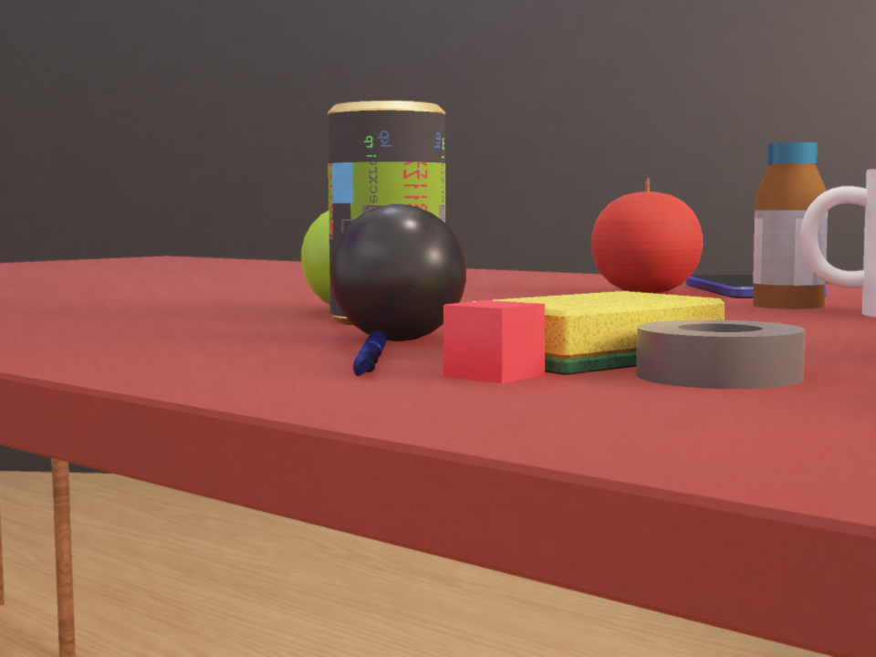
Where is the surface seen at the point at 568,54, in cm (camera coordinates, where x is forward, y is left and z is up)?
(331.3, -36.3, 76.5)

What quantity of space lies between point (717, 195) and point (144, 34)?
1.707m

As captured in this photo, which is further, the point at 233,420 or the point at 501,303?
the point at 501,303

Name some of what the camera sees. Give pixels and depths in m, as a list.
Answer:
- ball [397,271]: 0.545 m
- bottle [783,229]: 0.746 m

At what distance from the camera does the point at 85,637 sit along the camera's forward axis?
2.231 metres

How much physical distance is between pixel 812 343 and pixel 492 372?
0.199m

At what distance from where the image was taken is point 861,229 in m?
3.270

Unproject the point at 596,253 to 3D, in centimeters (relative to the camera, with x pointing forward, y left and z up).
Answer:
(87.3, -11.7, 5.5)

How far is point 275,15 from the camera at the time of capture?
11.140ft

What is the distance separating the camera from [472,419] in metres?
0.370

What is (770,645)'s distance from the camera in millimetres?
2175

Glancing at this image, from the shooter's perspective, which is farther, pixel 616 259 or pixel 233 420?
pixel 616 259

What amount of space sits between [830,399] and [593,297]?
0.147 m

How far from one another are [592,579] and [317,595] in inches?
88.52

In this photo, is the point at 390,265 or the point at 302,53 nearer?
the point at 390,265

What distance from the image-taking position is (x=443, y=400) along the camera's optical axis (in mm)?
406

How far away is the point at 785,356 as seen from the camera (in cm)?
43.1

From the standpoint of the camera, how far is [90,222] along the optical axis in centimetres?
352.2
